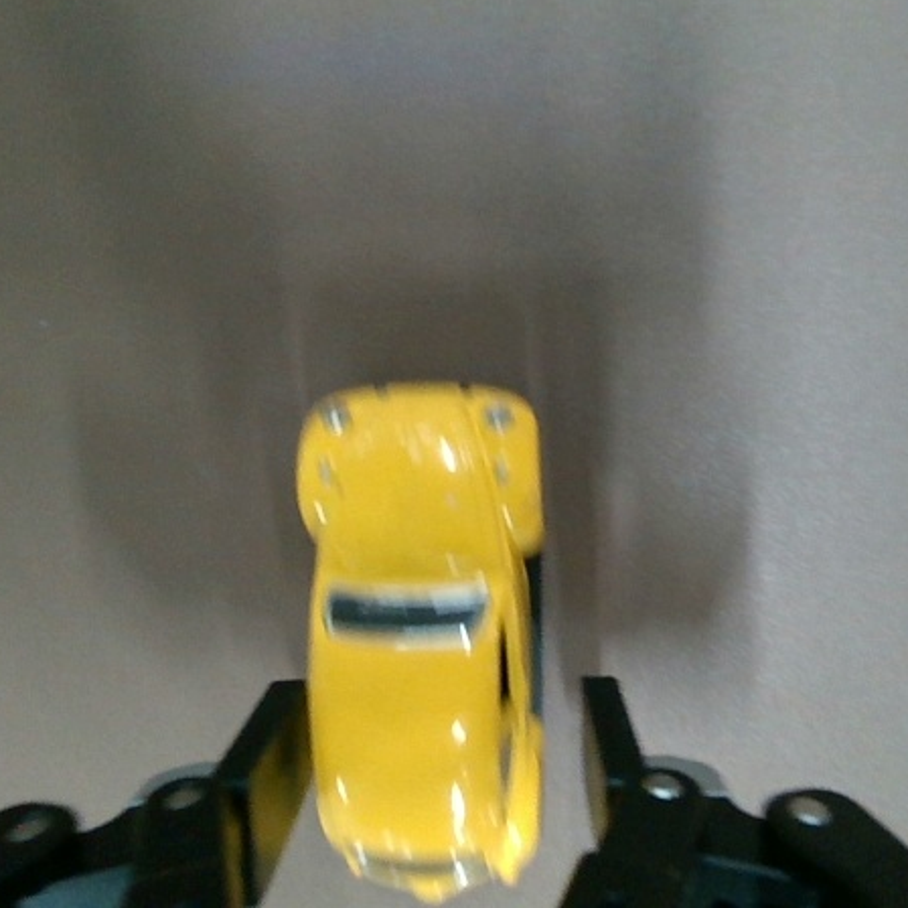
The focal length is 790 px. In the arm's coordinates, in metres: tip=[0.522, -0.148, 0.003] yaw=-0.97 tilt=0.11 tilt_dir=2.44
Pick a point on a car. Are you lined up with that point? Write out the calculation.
Car: pixel (422, 645)
Going straight down, the gripper lands at: (445, 710)
Error right in the picture ≈ 0.003 m
Error up in the picture ≈ 0.029 m
Picture right, in the arm's axes = (cos(yaw), sin(yaw)) = (cos(-0.97), sin(-0.97)) = (0.565, -0.825)
Picture up, in the arm's axes = (-sin(yaw), cos(yaw)) = (0.825, 0.565)
Move = error right * picture right + error up * picture up = 0.003 * (0.565, -0.825) + 0.029 * (0.825, 0.565) = (0.026, 0.014) m
Goal = tip + move = (0.522, -0.148) + (0.026, 0.014) = (0.548, -0.134) m
Distance to move = sqrt(0.026^2 + 0.014^2) = 0.030 m
Lined up (within 0.02 m)? 0.030 >= 0.02, so no
